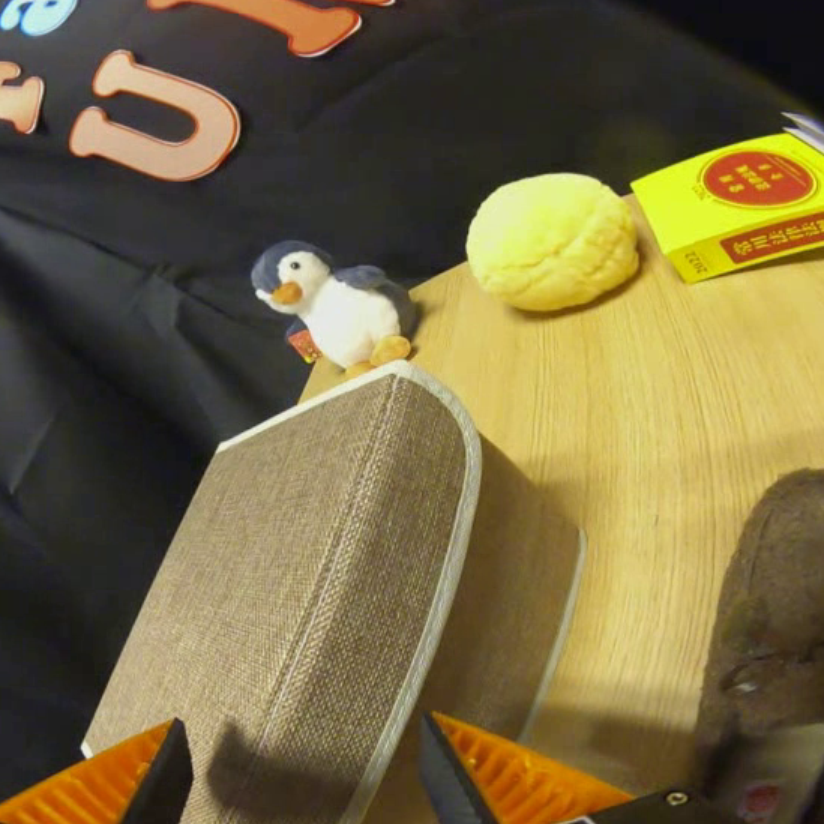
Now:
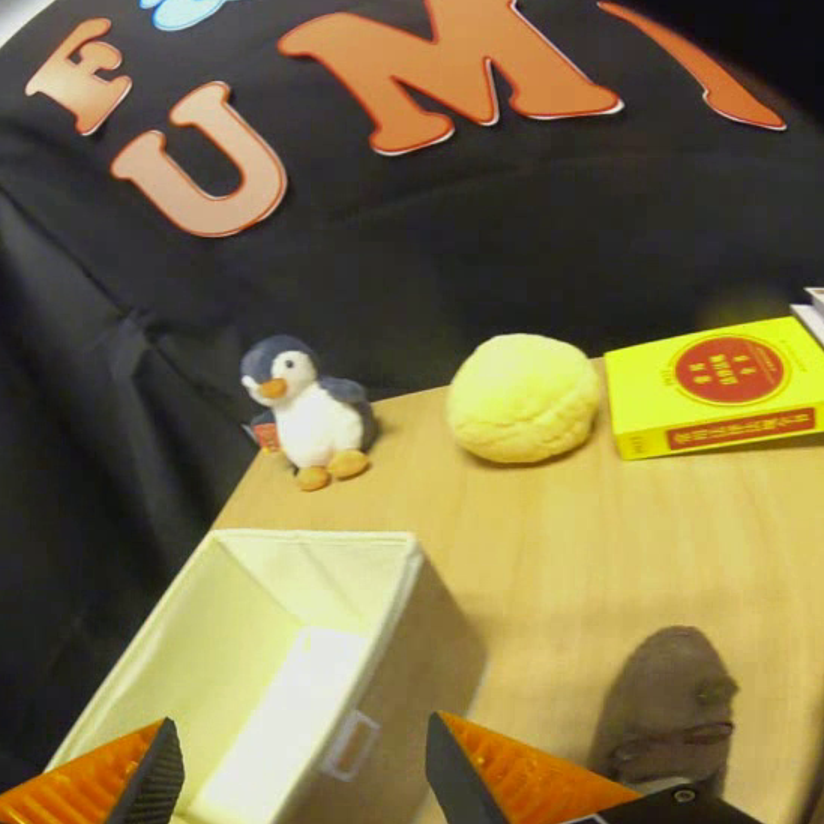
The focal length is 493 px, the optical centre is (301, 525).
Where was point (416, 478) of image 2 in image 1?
[463, 347]
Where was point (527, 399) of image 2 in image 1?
[547, 232]
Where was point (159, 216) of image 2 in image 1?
[140, 176]
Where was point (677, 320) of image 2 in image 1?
[684, 149]
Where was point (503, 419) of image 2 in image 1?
[528, 258]
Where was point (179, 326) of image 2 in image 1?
[207, 268]
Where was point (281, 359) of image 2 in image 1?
[285, 263]
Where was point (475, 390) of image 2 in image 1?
[489, 237]
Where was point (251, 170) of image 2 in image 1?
[198, 109]
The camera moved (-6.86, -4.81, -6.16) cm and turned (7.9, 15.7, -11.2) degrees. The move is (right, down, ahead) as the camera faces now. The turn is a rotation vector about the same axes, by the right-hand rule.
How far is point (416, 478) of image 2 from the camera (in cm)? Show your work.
In image 1: (463, 347)
Lens distortion: too large to triangulate
Depth ≈ 57.9 cm
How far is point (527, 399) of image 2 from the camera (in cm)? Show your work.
In image 1: (547, 232)
Lens distortion: too large to triangulate
Depth ≈ 42.7 cm
